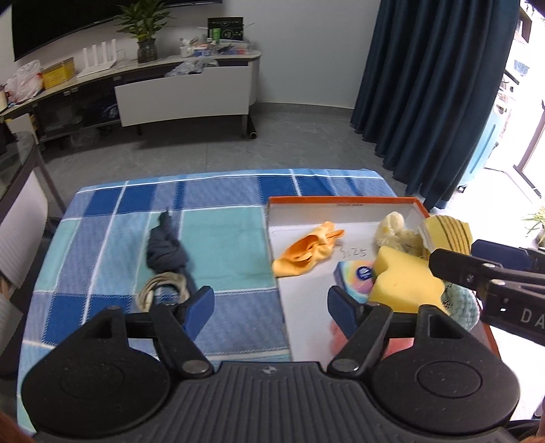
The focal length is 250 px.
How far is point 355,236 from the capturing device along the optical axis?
341 millimetres

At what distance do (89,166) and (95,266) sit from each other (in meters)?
1.140

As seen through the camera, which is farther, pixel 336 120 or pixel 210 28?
pixel 336 120

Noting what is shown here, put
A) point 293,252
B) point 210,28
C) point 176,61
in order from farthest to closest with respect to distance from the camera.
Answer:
point 210,28, point 176,61, point 293,252

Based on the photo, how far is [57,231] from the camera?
0.985 feet

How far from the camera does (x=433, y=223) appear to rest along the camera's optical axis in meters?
0.269

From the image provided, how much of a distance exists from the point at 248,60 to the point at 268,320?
1147 mm

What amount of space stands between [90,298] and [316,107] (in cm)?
171.0

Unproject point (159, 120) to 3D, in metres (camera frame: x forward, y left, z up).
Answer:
(1.002, 0.515, 0.519)

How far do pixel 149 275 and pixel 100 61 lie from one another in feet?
4.917

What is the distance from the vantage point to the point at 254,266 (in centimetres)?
30.0

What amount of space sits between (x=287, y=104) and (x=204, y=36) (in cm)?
71.7

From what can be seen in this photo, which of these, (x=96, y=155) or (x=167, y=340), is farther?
(x=96, y=155)

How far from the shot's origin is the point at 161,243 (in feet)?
0.865

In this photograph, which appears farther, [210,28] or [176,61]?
[210,28]

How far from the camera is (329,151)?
1.295m

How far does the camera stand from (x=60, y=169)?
3.383 feet

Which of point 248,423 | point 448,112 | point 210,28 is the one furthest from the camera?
point 210,28

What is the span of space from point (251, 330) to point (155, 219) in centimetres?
21.0

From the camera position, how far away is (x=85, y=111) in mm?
994

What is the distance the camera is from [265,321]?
10.06 inches

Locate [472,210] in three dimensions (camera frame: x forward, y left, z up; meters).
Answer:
(1.119, -1.152, 0.132)

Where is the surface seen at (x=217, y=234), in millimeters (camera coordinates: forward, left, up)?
(328, 71, -1)
